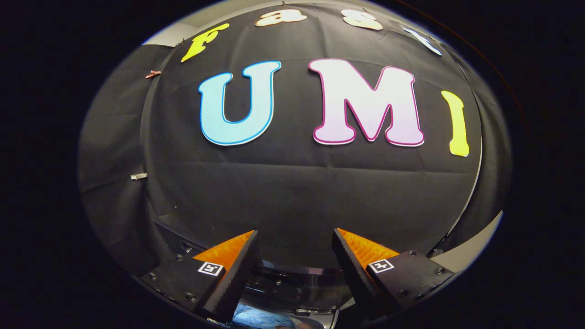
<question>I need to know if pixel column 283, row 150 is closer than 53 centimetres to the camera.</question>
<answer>Yes</answer>
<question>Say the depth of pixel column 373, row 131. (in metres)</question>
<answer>0.353 metres from the camera.</answer>
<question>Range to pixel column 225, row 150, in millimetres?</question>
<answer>433 millimetres, roughly.</answer>
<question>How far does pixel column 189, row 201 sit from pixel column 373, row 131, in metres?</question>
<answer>I get 0.745 metres.</answer>
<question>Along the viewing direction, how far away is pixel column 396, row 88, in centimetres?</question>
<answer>Depth: 30.6 centimetres.</answer>
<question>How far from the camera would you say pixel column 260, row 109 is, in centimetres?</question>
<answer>I'd estimate 38.6 centimetres.</answer>
